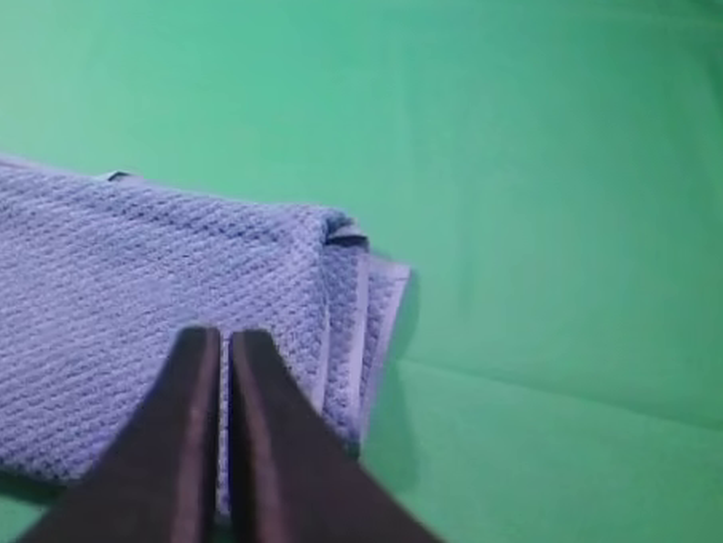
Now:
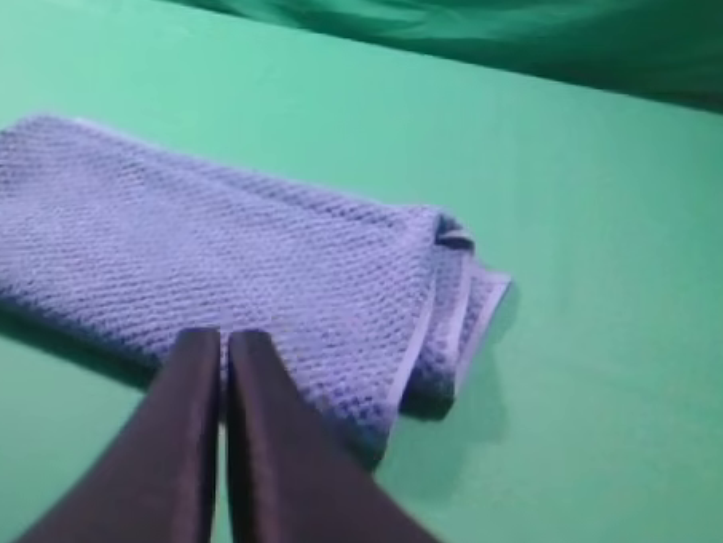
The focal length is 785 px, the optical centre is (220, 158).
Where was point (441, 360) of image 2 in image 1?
[345, 424]
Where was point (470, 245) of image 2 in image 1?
[363, 240]
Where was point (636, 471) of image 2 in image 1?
[553, 496]
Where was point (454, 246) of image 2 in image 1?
[346, 244]
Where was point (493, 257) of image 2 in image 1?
[390, 240]
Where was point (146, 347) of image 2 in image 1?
[27, 465]
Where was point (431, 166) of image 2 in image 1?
[315, 117]
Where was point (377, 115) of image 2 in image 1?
[248, 50]
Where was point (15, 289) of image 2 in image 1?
out of view
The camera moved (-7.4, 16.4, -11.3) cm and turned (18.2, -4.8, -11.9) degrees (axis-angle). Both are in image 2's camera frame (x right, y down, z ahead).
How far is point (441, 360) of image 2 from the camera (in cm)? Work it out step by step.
Match in image 1: (345, 424)
Lens distortion: small
Corrected for the turn = (345, 424) rotated by (-18.2, 4.8, 11.9) degrees = (345, 788)
Shift in y = 788 - 360 = 428 px
Pixels from centre = 788 - 158 = 630 px
Depth = (focal length · move down - pixels from centre · move ahead) / shift = (785 · 16.4 - 630 · (-11.3)) / 428 = (12874 - (-7119)) / 428 = 19993 / 428 = 46.7 cm
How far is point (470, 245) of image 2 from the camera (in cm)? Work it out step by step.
Match in image 1: (363, 240)
Lens distortion: small
Corrected for the turn = (363, 240) rotated by (-18.2, 4.8, 11.9) degrees = (399, 553)
Shift in y = 553 - 245 = 308 px
Pixels from centre = 553 - 158 = 395 px
Depth = (focal length · move down - pixels from centre · move ahead) / shift = (785 · 16.4 - 395 · (-11.3)) / 308 = (12874 - (-4463.5)) / 308 = 17337.5 / 308 = 56.3 cm
